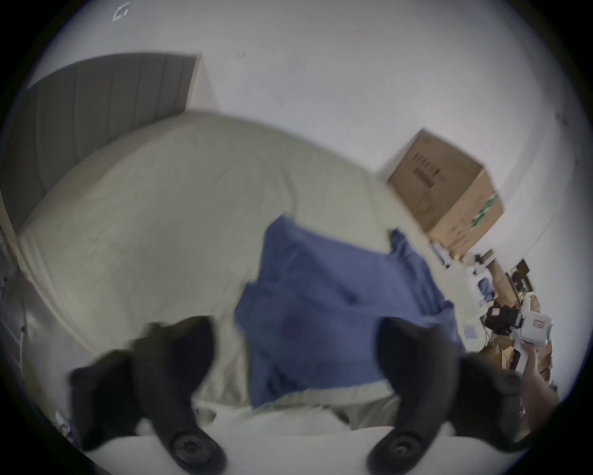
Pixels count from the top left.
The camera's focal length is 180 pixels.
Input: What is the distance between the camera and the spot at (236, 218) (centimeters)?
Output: 33.2
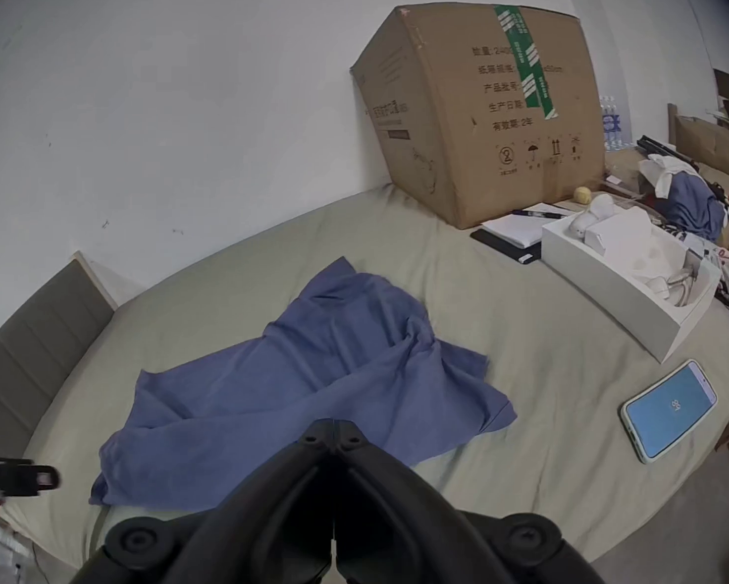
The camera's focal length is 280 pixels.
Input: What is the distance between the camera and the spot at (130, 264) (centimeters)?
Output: 104.1
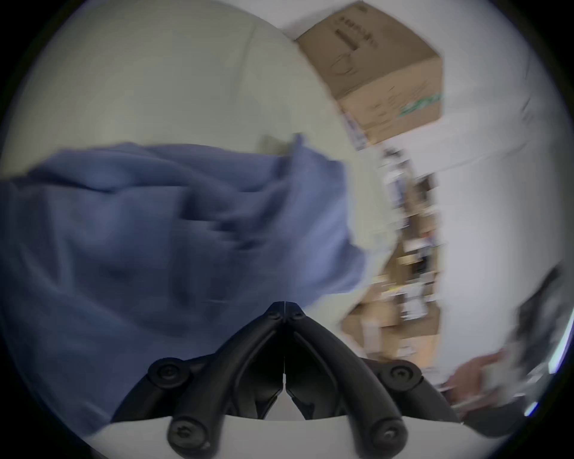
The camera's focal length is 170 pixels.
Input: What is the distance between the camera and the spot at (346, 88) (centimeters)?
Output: 44.0
